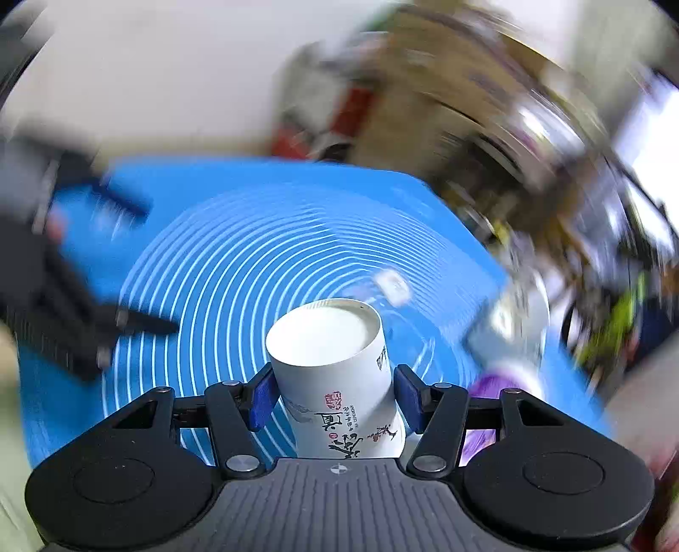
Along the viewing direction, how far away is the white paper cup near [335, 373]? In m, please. The white paper cup near [335, 373] sits about 0.104 metres away.
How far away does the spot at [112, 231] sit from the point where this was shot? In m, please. Maybe 0.227 metres.
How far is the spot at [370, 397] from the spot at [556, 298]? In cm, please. 189.8 centimetres
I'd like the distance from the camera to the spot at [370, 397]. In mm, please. Approximately 112 millimetres.
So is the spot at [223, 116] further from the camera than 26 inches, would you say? Yes
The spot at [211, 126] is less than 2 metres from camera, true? Yes
